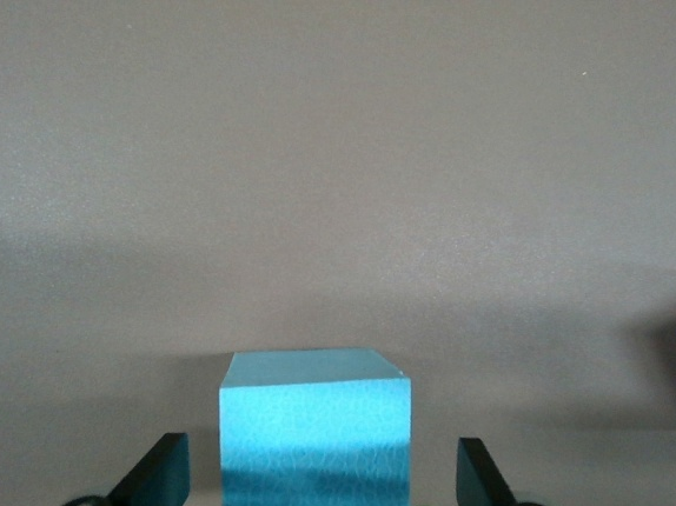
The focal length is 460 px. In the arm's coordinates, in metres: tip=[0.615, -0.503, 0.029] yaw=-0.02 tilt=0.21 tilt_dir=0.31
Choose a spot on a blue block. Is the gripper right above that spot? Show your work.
Blue block: pixel (315, 454)
Spot straight below the gripper: (323, 459)
Gap right in the picture ≈ -0.006 m
Gap up in the picture ≈ 0.013 m
Picture right, in the arm's axes = (cos(yaw), sin(yaw)) = (cos(-0.02), sin(-0.02)) = (1.000, -0.020)
Picture up, in the arm's axes = (-sin(yaw), cos(yaw)) = (0.020, 1.000)
Move = gap right × picture right + gap up × picture up = -0.006 × (1.000, -0.020) + 0.013 × (0.020, 1.000) = (-0.006, 0.013) m
Target = tip + move = (0.615, -0.503) + (-0.006, 0.013) = (0.609, -0.490) m
Distance to move = √((-0.006)² + 0.013²) = 0.014 m
Lined up (within 0.02 m)? 0.014 < 0.02, so yes
